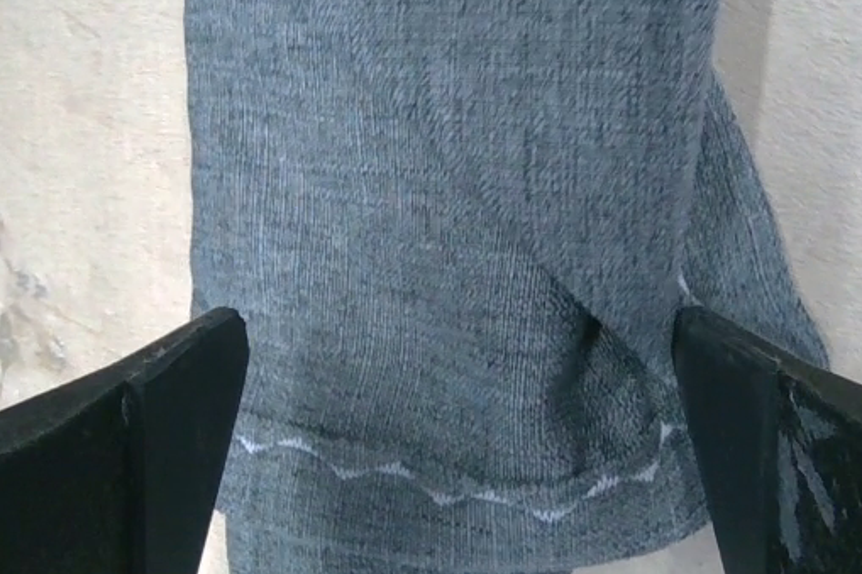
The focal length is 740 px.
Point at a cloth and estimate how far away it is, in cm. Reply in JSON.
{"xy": [476, 178], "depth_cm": 14.4}
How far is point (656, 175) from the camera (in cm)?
13.2
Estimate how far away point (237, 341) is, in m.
0.14
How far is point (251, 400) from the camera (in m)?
0.17
